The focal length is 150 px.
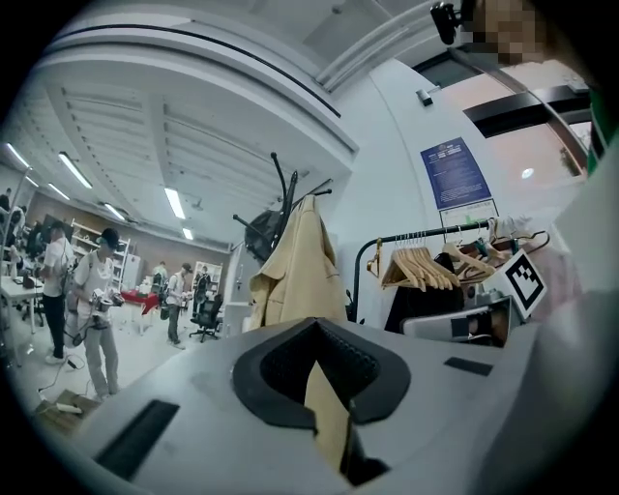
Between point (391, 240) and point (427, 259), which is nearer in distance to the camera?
point (427, 259)

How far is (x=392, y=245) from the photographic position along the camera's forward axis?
0.821 meters

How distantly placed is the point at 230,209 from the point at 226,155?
4.855 feet

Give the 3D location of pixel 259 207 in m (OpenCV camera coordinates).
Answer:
(-0.979, -0.750, 2.607)

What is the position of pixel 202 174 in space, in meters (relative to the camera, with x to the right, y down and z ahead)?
(-1.583, -1.057, 1.701)

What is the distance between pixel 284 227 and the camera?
519 mm

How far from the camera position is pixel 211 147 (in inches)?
50.28

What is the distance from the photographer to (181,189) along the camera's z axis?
1943 mm

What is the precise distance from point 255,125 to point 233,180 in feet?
3.946

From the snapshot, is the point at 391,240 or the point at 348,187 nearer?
the point at 391,240

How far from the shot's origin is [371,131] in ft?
3.868

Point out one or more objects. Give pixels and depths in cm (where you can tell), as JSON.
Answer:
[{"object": "coat", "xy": [299, 271], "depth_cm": 26.8}, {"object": "rack", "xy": [285, 189]}]

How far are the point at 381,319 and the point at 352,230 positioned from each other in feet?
2.184

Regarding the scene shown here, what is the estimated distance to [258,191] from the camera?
83.99 inches

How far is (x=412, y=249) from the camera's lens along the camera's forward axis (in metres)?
0.532

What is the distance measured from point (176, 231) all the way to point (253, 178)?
3972 mm

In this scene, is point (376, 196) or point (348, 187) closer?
point (376, 196)

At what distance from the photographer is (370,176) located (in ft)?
3.575
